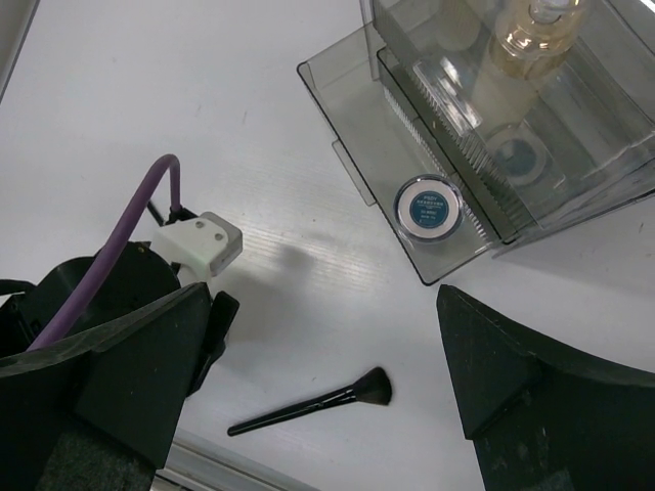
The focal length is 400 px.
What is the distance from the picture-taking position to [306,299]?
45.9 centimetres

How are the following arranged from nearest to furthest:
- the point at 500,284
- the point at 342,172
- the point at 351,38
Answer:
the point at 351,38 < the point at 500,284 < the point at 342,172

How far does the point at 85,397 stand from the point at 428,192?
1.078 ft

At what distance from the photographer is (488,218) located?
38.4 centimetres

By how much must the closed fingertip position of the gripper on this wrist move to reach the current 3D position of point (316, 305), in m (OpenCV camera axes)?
(-0.017, 0.052, 0.307)

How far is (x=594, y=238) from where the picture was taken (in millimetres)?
416

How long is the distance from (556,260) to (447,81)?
23.6cm

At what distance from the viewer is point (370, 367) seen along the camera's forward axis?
43.7cm

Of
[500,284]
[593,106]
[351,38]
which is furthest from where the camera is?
[500,284]

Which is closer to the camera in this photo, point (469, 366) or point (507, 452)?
point (507, 452)

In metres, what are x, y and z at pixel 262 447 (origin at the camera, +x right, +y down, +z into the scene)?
(-0.083, 0.229, 0.446)

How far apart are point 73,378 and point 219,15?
1.862ft

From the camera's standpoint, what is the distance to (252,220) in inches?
19.01

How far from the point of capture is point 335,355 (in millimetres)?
446

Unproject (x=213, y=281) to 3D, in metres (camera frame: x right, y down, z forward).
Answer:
(-0.148, 0.047, 0.481)

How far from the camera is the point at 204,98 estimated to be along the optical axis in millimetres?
515

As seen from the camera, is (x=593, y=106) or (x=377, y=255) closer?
(x=593, y=106)

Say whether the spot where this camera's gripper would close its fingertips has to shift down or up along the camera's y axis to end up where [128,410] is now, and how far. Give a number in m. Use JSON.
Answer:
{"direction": "down", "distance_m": 0.021}

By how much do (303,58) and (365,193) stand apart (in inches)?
7.52

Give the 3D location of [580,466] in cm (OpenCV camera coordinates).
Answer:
(4.0, 3.7, 6.6)

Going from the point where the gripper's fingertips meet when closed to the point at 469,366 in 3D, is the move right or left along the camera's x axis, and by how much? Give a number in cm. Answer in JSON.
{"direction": "right", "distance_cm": 4.3}

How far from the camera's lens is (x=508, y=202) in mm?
307

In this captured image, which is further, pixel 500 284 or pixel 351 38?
pixel 500 284

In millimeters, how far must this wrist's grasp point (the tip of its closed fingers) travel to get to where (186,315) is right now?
47

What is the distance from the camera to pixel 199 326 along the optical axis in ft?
0.467

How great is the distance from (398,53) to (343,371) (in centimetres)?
32.3

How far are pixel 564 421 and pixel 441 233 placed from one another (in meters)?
0.304
